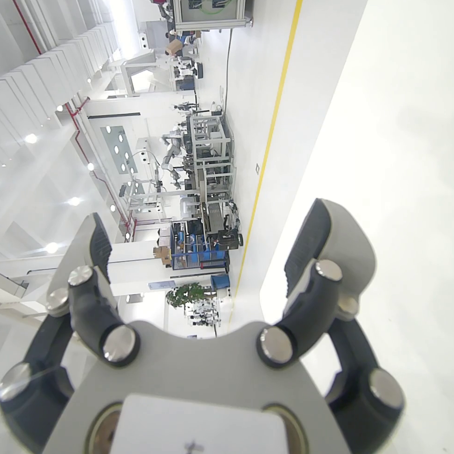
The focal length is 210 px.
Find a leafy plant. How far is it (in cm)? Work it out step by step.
Location: (191, 292)
Edge pixels: (166, 300), (203, 288)
Apparent size = √((203 - 166)² + (300 - 288)²) = 39 px
Actual size ≈ 113.2 cm
Depth = focal length · actual size / apparent size = 210 · 113.2 / 39 = 609.5 cm
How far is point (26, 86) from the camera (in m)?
3.222
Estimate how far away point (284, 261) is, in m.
0.568
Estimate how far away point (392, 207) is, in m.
0.242
